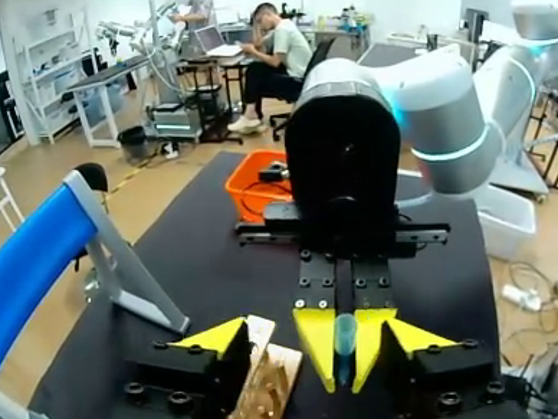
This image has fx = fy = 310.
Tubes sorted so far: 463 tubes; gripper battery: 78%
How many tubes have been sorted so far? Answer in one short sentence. So far, 463 tubes have been sorted.
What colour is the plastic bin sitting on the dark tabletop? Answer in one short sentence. The bin is orange.
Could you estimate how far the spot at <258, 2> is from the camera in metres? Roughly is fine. 4.6
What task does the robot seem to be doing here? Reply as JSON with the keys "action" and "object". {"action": "holding an item between the gripper's fingertips above the table", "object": "small, rounded, bluish-green item"}
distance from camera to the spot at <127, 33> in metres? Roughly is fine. 2.2
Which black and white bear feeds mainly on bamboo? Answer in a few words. The giant panda
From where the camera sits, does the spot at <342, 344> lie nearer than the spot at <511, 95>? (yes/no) Yes
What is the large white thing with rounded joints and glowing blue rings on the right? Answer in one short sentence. It is a robot arm.
